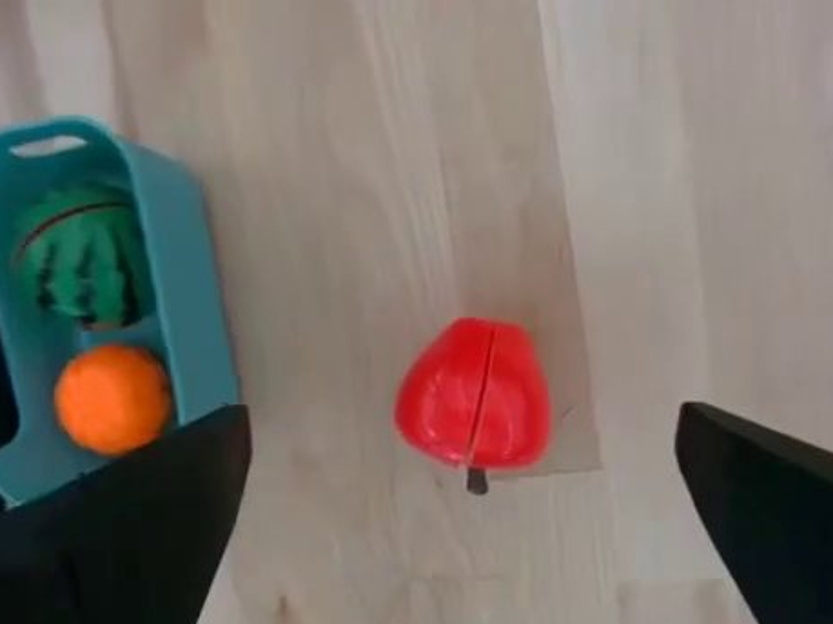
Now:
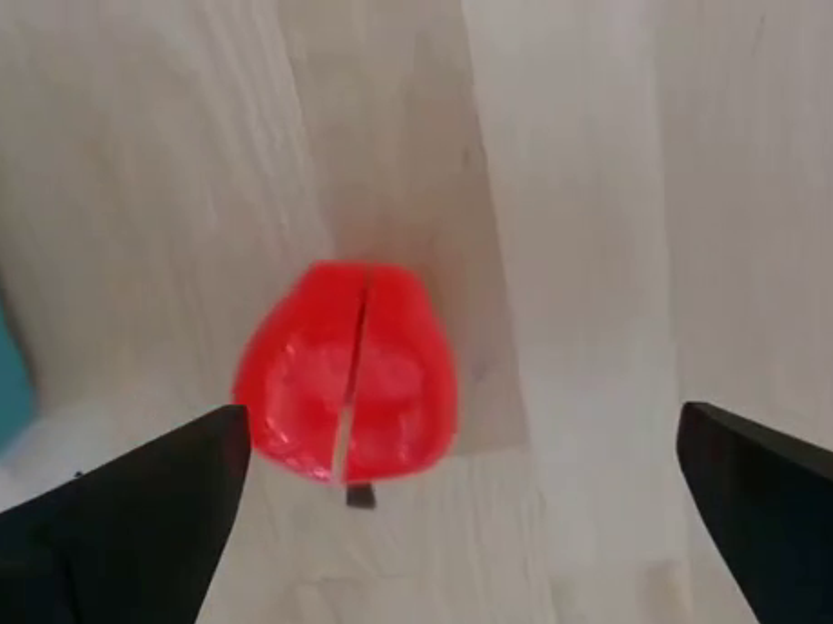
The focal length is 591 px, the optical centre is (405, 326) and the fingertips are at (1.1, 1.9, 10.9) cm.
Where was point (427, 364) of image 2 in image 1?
[529, 392]
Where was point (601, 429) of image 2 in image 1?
[658, 460]
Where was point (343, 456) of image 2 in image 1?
[470, 447]
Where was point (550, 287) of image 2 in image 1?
[619, 349]
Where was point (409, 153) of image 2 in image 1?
[520, 251]
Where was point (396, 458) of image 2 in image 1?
[504, 454]
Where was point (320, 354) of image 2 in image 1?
[457, 380]
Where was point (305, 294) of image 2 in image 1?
[450, 338]
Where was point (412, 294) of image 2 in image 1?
[522, 342]
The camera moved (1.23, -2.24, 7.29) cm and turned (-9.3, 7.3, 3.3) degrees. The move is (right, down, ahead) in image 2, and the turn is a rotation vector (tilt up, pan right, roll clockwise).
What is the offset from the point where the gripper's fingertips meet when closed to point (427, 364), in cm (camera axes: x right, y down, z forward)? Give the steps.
Same point in image 1: (529, 392)
Lens distortion: small
Corrected for the turn = (529, 392) rotated by (9.3, -7.3, -3.3) degrees = (452, 290)
Disparity in y = 290 − 364 = -74 px
Pixels from centre = 290 − 326 = -36 px
Depth = (focal length × move down − pixels from centre × move ahead) ÷ disparity = (591 × (-2.24) − (-36) × 7.29) ÷ (-74) = (-1323.84 − (-262.44)) ÷ (-74) = -1061.4 ÷ (-74) = 14.3 cm
Right of the camera = (x − centre x) × depth ÷ focal length = (427 − 405) × 14.3 ÷ 591 = 0.5 cm
Down from the camera = (y − centre y) × depth ÷ focal length = (364 − 326) × 14.3 ÷ 591 = 0.9 cm
From the fingertips = (right, down, depth) − fingertips = (0.5, 0.9, 14.3) − (1.1, 1.9, 10.9) = (-0.6, -1.0, 3.4) cm
Between the fingers? no
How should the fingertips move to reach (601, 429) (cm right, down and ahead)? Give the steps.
Same point in image 1: (658, 460)
Lens distortion: small
Corrected for the turn = (658, 460) rotated by (9.3, -7.3, -3.3) degrees = (573, 347)
Disparity in y = 347 − 429 = -82 px
Pixels from centre = 347 − 326 = 21 px
Depth = (focal length × move down − pixels from centre × move ahead) ÷ disparity = (591 × (-2.24) − 21 × 7.29) ÷ (-82) = (-1323.84 − 153.09) ÷ (-82) = -1476.93 ÷ (-82) = 18.0 cm
Right of the camera = (x − centre x) × depth ÷ focal length = (601 − 405) × 18.0 ÷ 591 = 6.0 cm
Down from the camera = (y − centre y) × depth ÷ focal length = (429 − 326) × 18.0 ÷ 591 = 3.1 cm
From the fingertips = (right, down, depth) − fingertips = (6.0, 3.1, 18.0) − (1.1, 1.9, 10.9) = (4.9, 1.2, 7.1) cm
Between the fingers? no
